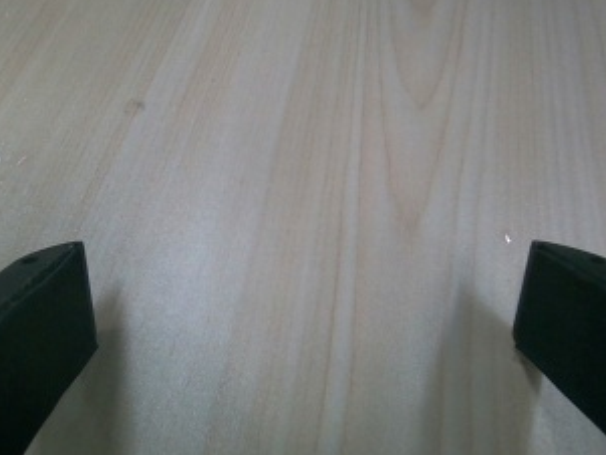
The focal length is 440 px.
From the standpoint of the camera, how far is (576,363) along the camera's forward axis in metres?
0.072

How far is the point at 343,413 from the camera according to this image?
0.091m

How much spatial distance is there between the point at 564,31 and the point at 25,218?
175 millimetres

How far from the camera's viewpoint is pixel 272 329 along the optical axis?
9.7cm

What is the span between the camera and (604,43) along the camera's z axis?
0.151 metres

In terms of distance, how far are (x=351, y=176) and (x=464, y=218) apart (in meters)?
0.030

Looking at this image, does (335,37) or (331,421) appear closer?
(331,421)

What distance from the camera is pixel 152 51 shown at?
0.134 metres

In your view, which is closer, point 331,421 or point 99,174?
point 331,421

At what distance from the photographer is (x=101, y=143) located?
116mm

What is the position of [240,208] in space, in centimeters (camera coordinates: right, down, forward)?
(-1.6, -0.5, 11.1)

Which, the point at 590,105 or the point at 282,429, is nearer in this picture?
the point at 282,429

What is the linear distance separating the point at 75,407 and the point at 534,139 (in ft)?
0.444

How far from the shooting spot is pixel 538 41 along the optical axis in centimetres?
14.9

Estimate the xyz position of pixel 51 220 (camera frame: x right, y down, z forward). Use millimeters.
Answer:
(-63, -2, 104)

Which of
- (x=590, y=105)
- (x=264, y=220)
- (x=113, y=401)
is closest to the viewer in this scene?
(x=113, y=401)

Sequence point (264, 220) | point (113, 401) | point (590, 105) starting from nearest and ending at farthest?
1. point (113, 401)
2. point (264, 220)
3. point (590, 105)

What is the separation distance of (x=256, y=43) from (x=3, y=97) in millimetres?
78

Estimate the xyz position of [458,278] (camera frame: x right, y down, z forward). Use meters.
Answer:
(0.036, 0.012, 0.107)

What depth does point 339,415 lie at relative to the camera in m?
0.091

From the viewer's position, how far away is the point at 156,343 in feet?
0.305

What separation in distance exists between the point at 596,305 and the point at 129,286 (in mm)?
88

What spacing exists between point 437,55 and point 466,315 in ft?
0.276
